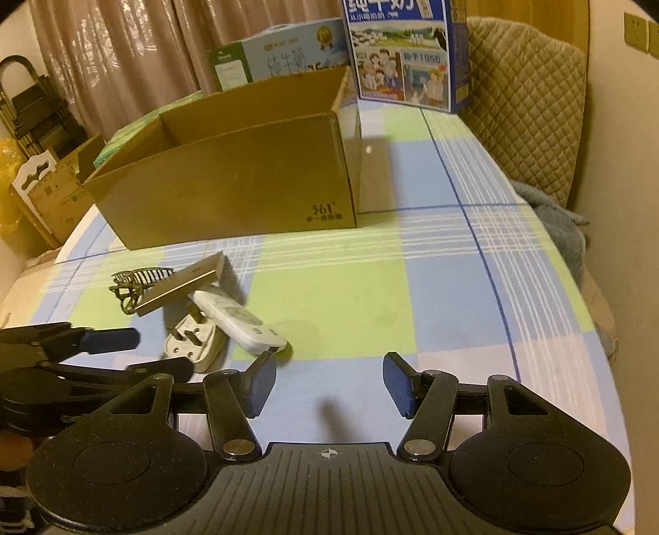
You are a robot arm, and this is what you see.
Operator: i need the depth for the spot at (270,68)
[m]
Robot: 0.438 m.
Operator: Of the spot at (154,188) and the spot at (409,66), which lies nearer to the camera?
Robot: The spot at (154,188).
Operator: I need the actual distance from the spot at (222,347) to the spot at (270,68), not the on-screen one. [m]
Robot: 0.473 m.
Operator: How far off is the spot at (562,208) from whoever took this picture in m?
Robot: 0.663 m.
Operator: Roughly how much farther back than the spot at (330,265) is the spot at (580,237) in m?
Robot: 0.209 m.
